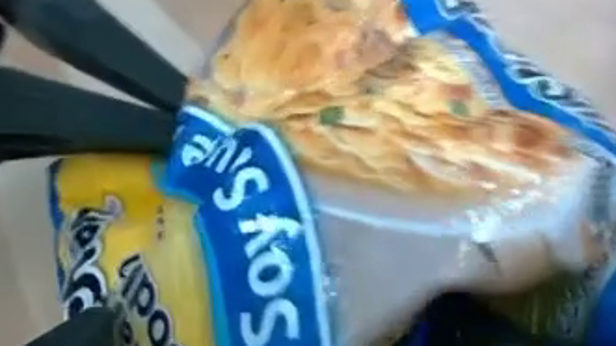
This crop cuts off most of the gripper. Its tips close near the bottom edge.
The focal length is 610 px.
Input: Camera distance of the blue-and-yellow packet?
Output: About 91 millimetres.
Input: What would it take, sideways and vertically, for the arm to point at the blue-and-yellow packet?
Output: Right: 13 millimetres, then up: 33 millimetres.
